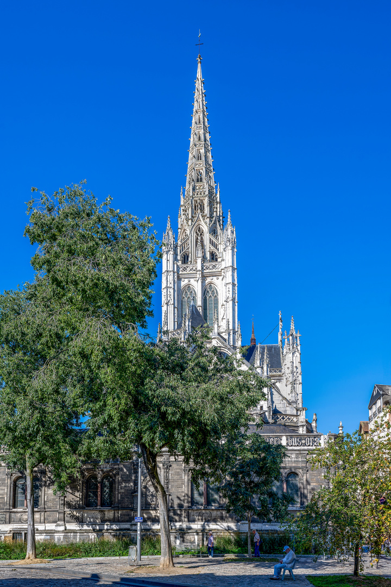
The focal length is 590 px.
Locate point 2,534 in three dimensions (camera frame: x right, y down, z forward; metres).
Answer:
(-11.75, 14.70, 36.16)

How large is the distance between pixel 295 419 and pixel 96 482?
2687 cm

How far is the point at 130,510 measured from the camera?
119 ft

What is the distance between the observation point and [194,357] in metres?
24.2

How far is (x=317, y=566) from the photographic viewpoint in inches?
1005

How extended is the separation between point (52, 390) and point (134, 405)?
336 centimetres

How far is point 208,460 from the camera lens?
23812mm

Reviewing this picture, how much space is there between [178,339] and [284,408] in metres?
38.2

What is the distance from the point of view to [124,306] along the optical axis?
22406mm

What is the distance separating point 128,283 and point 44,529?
71.1 ft

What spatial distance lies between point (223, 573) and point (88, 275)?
12.2 meters

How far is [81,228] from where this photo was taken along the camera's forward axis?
22469 mm

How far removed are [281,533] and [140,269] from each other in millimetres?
19573

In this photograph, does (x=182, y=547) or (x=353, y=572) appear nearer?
(x=353, y=572)

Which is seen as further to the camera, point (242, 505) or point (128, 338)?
point (242, 505)

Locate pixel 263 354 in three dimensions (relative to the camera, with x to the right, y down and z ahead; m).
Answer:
(8.46, 7.57, 74.12)

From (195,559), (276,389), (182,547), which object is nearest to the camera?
(195,559)

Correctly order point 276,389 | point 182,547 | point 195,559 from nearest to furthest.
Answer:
point 195,559, point 182,547, point 276,389

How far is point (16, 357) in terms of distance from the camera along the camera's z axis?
91.8 ft

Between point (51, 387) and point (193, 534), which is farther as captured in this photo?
point (193, 534)

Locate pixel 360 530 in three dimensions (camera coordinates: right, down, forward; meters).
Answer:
(5.28, 7.59, 18.97)

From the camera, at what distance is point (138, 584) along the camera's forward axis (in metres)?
18.6

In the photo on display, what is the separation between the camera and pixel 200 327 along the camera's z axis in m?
26.0
